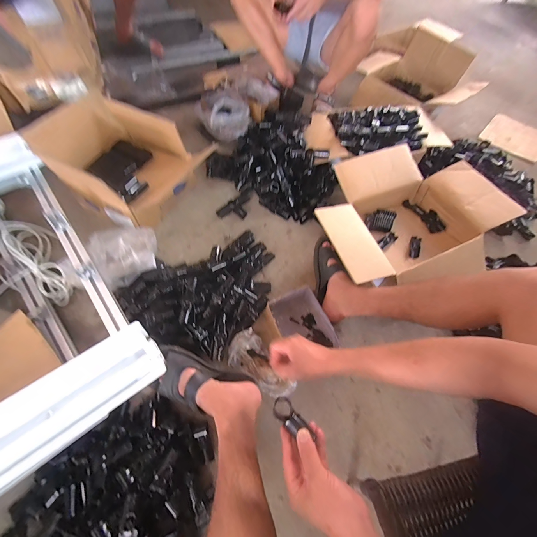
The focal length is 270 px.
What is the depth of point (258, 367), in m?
0.691
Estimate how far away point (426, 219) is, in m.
0.921
